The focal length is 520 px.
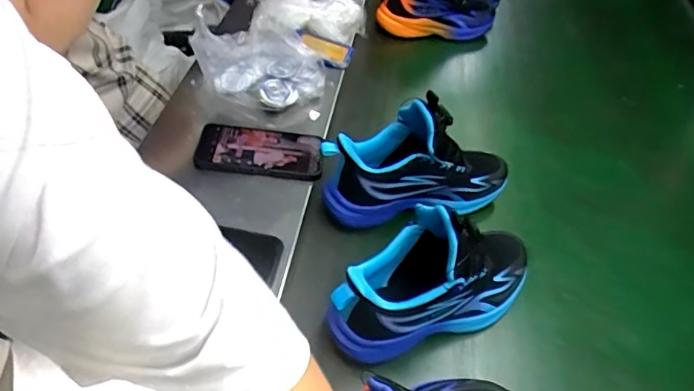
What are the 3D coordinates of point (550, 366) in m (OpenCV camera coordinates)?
(0.225, 0.189, 0.573)

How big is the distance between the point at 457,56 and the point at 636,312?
1.946 ft

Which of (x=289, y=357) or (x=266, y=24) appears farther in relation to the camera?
(x=266, y=24)

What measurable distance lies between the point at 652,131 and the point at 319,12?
24.96 inches

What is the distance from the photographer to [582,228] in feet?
2.331

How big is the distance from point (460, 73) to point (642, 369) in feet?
2.042

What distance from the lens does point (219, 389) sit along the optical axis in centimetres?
24.5

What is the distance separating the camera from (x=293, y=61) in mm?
814

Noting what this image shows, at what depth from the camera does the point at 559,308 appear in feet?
2.063

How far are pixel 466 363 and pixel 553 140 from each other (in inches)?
18.37

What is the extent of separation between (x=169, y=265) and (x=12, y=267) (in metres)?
0.061

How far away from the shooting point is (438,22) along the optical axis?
3.367 feet

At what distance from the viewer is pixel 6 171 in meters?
0.192

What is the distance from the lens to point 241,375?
0.239m

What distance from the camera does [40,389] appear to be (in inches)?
17.97

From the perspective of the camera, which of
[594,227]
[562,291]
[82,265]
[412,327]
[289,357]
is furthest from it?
[594,227]

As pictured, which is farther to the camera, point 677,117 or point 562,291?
point 677,117

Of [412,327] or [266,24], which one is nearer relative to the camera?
[412,327]

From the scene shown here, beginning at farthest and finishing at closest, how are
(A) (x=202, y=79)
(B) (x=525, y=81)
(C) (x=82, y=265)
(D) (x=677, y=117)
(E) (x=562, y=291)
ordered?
1. (D) (x=677, y=117)
2. (B) (x=525, y=81)
3. (A) (x=202, y=79)
4. (E) (x=562, y=291)
5. (C) (x=82, y=265)

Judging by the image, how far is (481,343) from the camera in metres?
0.585

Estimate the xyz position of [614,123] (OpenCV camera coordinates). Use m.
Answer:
(0.455, -0.123, 0.883)

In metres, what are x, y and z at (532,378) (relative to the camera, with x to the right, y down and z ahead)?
(0.199, 0.197, 0.559)

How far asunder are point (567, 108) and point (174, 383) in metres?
0.814
